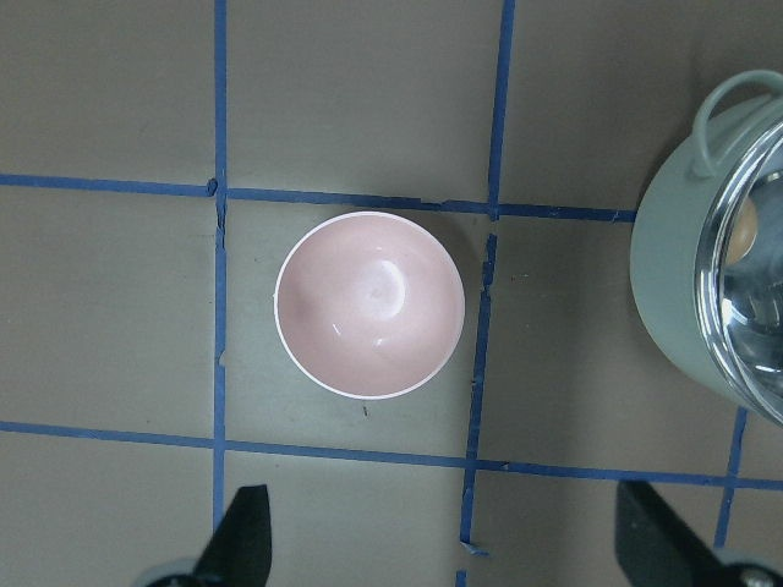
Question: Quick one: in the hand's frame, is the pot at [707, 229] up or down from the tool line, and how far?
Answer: up: 7.8 cm

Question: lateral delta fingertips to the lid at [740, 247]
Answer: right: 25.7 cm

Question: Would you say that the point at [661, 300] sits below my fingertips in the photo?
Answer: no

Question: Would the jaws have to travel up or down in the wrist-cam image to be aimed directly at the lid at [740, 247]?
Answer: up

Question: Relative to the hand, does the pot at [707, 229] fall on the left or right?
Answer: right

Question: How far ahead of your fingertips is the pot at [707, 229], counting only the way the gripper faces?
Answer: 21.3 cm

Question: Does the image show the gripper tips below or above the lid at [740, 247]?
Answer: below

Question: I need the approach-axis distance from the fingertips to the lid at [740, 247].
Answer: 28.7 cm

